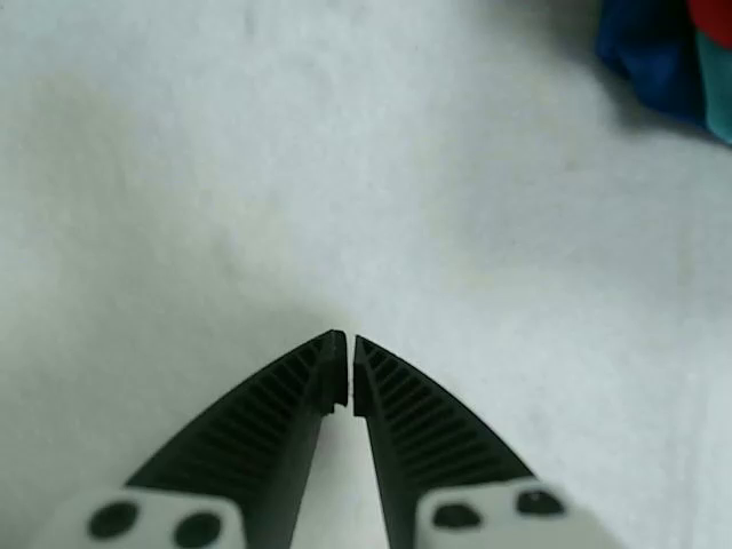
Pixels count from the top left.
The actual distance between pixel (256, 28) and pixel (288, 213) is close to 54mm.
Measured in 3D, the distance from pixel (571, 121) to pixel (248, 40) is 92mm.
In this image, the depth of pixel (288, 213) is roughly 139mm.
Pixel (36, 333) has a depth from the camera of 135mm.
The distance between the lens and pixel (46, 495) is 131mm.
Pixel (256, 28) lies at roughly 145mm from the camera.
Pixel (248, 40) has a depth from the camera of 144mm.
